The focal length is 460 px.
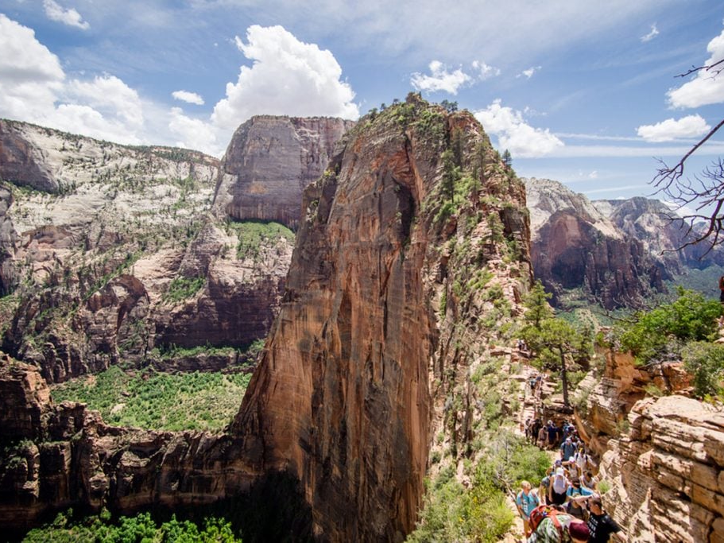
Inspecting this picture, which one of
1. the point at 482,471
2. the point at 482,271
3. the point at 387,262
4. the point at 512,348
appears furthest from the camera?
the point at 387,262

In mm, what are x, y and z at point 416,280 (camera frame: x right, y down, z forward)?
(3013, 477, 25452)

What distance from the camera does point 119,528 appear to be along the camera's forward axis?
4234 centimetres

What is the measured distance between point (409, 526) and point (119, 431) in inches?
1492

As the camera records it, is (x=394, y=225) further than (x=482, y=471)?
Yes

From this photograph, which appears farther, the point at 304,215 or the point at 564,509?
the point at 304,215

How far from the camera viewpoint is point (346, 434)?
34327 mm

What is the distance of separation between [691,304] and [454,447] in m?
8.44

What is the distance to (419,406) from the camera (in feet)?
72.5

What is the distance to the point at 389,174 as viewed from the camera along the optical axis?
32840 mm

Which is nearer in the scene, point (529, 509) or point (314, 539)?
point (529, 509)

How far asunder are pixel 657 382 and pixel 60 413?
5081 centimetres

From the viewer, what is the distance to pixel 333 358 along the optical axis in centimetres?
3816

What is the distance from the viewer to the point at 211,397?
70.2 m

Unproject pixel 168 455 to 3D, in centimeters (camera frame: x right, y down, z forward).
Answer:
(-1964, 1866, 4586)

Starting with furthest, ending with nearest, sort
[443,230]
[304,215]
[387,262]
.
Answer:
[304,215]
[387,262]
[443,230]

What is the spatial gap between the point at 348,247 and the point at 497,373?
22.5 metres

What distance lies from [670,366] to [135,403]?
253 ft

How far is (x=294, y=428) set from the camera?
4595 centimetres

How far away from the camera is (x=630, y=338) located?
37.7ft

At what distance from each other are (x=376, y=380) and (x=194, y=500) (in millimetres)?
29494

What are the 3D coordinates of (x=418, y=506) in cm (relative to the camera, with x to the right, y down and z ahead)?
(233, 971, 1913)

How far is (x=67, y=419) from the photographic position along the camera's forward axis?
4431cm
